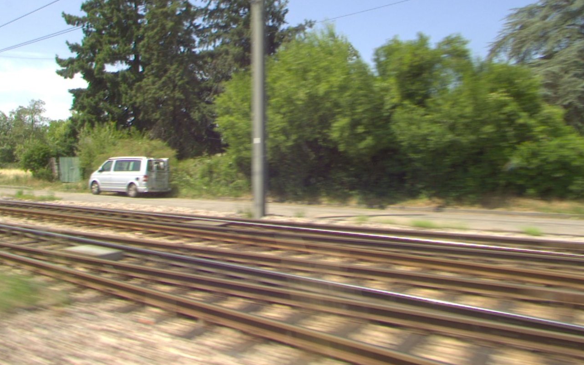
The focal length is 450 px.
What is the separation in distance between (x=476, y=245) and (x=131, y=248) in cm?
645

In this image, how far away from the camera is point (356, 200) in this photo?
17.6 metres

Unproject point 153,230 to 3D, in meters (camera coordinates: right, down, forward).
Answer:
(-3.27, 1.09, 10.42)

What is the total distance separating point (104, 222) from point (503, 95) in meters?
13.2

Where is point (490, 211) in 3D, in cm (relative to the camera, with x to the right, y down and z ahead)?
(654, 91, 1527)

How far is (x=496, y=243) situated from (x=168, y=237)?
6.56m

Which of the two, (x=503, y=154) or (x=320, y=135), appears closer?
(x=503, y=154)

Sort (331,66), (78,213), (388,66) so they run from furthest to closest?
(388,66) → (331,66) → (78,213)

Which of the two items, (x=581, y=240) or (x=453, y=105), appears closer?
(x=581, y=240)

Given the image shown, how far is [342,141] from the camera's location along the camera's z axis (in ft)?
55.7

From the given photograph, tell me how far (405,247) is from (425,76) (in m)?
9.93

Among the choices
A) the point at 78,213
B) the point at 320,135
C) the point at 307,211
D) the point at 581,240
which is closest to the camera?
the point at 581,240

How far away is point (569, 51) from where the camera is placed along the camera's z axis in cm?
2401

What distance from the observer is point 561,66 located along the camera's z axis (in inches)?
948

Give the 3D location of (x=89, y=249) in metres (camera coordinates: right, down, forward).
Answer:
(-3.46, 1.10, 7.51)

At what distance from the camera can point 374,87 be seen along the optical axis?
58.3ft

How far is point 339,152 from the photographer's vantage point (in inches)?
792

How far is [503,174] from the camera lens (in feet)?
51.9

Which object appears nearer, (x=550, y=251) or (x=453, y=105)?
(x=550, y=251)

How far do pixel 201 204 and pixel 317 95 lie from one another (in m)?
6.18

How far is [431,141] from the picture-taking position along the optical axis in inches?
633

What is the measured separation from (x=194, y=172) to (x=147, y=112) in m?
13.7

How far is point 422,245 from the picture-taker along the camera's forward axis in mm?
8452
